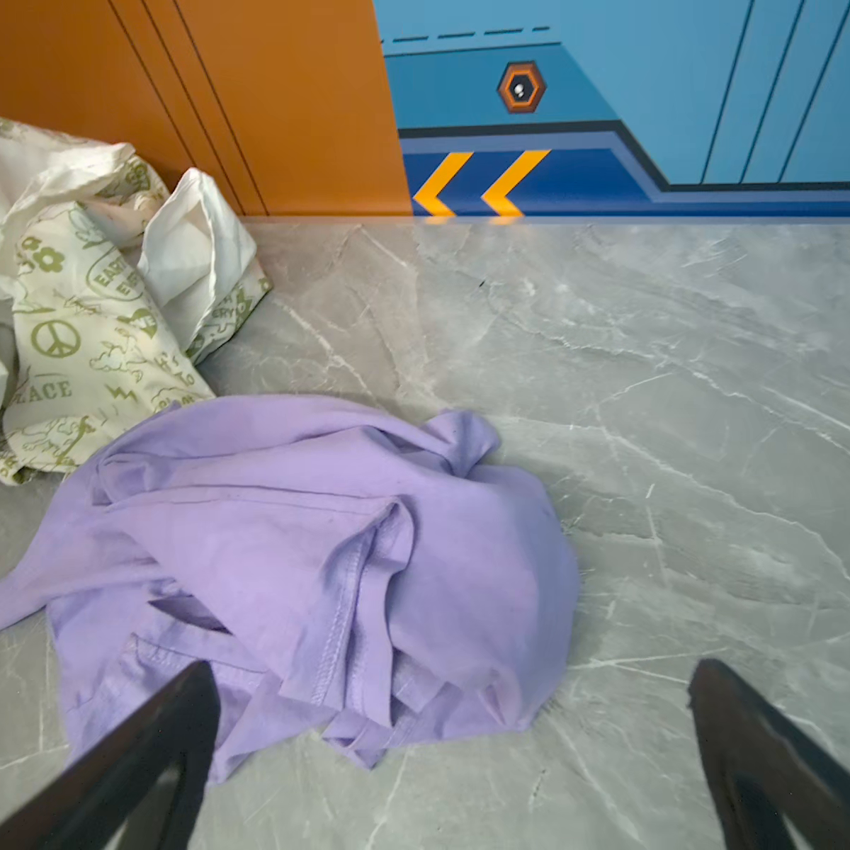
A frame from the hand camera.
What lateral offset do the fingertips have to make up to be aligned with the cloth at (302, 541)?
A) right 83 mm B) left 83 mm
Answer: B
Is the gripper going to be short of the cloth at (302, 541) even after moving 290 mm in the direction it points?
A) No B) Yes
Answer: A
